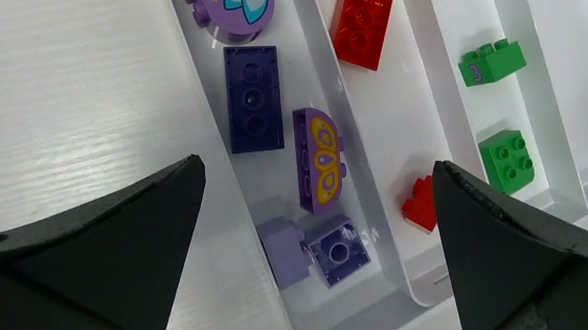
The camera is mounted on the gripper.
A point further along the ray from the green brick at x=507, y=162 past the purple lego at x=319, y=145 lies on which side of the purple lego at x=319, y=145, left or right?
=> left
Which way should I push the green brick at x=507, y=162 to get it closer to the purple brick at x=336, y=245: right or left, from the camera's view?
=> left
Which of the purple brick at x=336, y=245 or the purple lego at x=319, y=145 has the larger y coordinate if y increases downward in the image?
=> the purple brick
